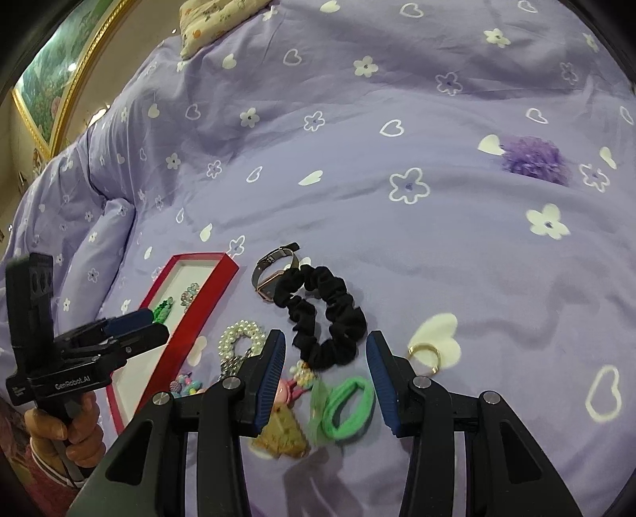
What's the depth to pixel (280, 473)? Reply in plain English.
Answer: 12.5 cm, roughly.
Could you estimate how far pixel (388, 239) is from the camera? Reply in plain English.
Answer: It's about 20.8 cm away.
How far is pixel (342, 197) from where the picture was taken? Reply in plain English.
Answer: Approximately 26.5 cm.
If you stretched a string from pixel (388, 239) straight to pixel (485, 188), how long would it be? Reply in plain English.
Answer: My estimate is 10.9 cm.
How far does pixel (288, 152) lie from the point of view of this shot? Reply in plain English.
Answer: Somewhere near 37.9 cm.
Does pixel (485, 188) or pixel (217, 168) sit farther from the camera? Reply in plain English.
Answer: That's pixel (217, 168).
